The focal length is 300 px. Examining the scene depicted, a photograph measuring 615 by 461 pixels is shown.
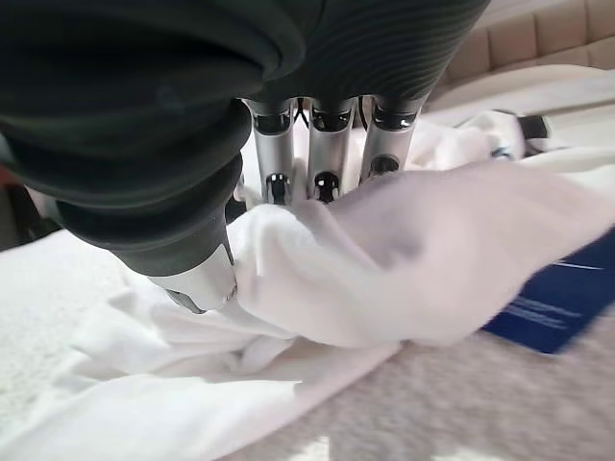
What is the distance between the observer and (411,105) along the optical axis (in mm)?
102

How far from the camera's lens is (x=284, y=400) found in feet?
0.418

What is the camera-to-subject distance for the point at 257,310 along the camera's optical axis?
0.093 m

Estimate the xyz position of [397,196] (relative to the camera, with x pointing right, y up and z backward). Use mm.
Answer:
(36, 17, -104)

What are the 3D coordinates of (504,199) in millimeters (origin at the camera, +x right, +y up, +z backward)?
(82, 18, -119)

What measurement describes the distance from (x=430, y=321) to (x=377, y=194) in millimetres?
49

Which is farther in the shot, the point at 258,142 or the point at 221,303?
the point at 258,142

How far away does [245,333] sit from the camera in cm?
13.5

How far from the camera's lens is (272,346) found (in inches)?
5.28

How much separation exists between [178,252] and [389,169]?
99mm

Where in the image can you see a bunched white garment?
[404,259]

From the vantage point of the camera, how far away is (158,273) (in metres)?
0.072

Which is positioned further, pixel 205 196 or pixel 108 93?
pixel 205 196

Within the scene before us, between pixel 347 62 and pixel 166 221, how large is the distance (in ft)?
0.189

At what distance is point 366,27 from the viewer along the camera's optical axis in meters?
0.064

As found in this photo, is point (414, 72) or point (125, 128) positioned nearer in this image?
point (125, 128)

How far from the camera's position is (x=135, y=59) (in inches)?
1.75

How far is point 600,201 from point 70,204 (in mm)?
188
